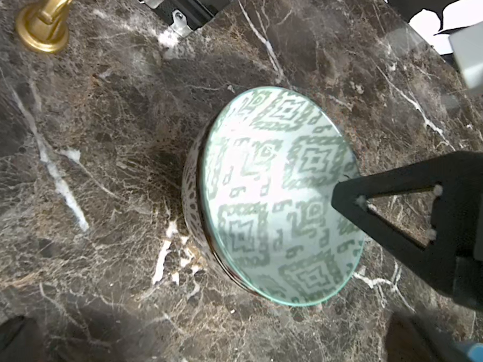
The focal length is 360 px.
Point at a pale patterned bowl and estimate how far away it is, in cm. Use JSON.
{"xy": [271, 156], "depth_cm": 25.2}
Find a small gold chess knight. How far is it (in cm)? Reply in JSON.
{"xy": [41, 28], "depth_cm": 19.5}
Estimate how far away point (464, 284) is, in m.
0.162
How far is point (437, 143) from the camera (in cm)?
53.7
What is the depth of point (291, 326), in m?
0.286
